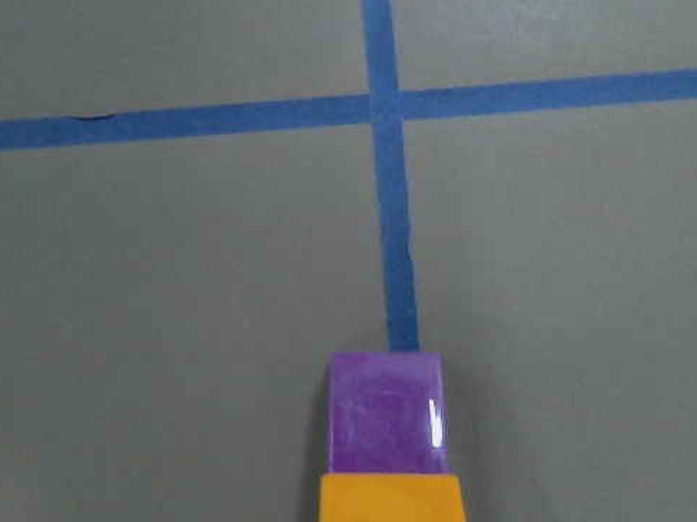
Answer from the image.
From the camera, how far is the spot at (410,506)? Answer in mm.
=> 153 millimeters
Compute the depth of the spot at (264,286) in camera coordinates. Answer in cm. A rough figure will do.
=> 21 centimeters
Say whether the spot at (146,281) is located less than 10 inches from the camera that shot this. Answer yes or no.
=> Yes
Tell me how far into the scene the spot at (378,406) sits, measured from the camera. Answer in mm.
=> 185 millimeters
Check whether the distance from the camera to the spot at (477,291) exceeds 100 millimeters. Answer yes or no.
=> Yes
